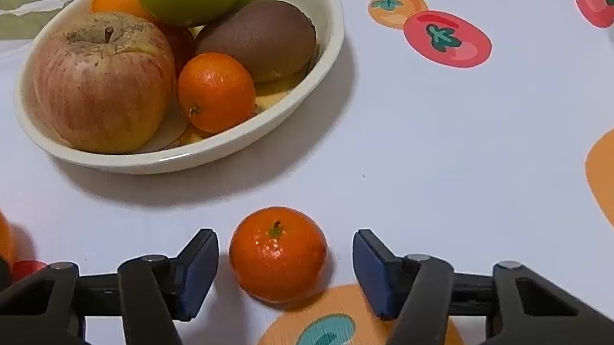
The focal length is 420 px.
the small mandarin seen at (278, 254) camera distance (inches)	6
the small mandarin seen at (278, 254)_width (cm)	4
